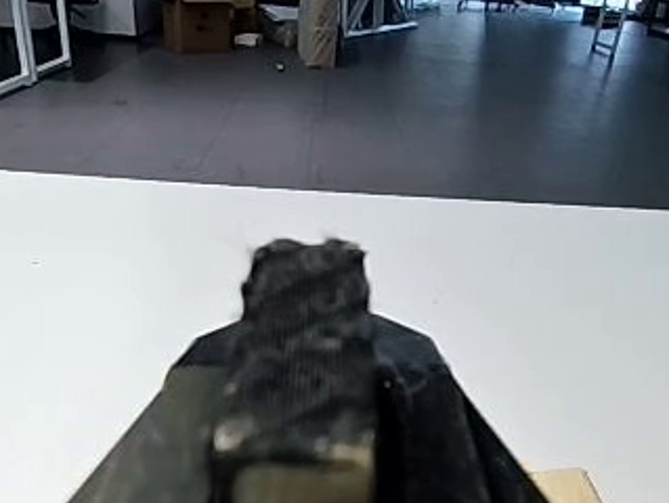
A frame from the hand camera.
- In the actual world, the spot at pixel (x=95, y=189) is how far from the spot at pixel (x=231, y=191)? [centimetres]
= 7.9
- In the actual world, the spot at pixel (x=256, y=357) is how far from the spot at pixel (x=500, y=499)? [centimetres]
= 2.8
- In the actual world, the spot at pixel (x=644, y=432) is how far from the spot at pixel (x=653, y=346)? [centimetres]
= 6.0
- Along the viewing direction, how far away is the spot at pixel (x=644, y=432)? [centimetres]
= 21.9
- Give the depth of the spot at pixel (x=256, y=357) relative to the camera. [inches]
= 2.6
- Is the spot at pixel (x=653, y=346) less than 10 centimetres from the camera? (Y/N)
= N
